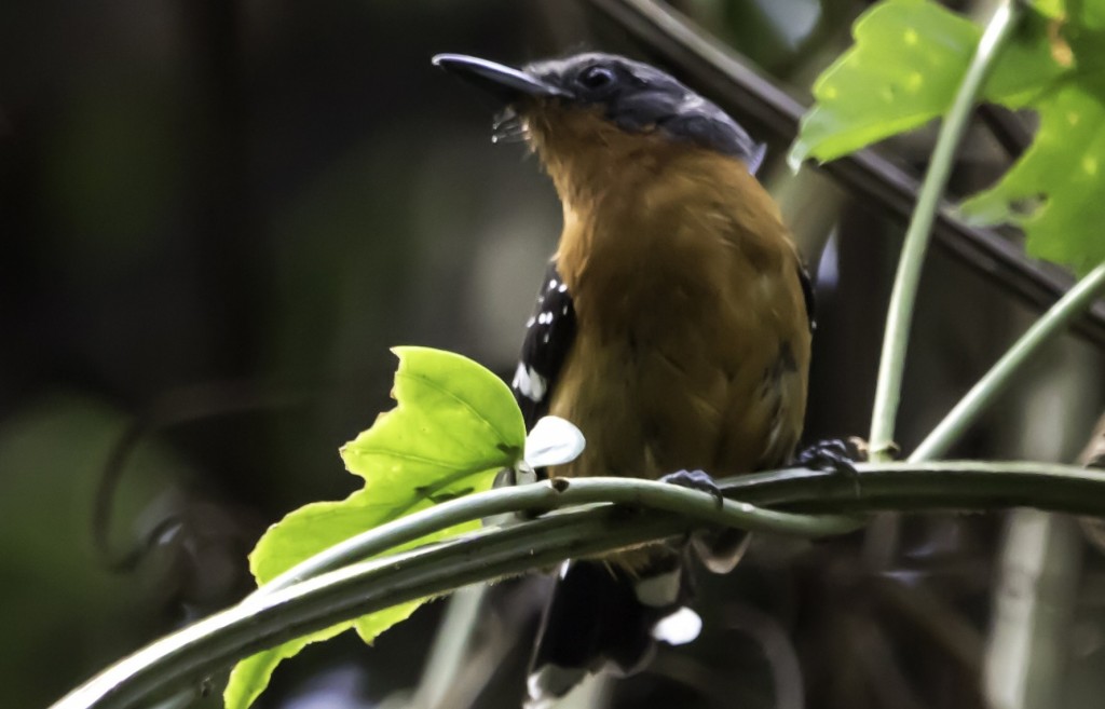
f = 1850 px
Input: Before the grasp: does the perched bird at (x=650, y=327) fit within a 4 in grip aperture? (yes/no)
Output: Yes
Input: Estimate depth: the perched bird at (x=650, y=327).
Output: 36.8 cm
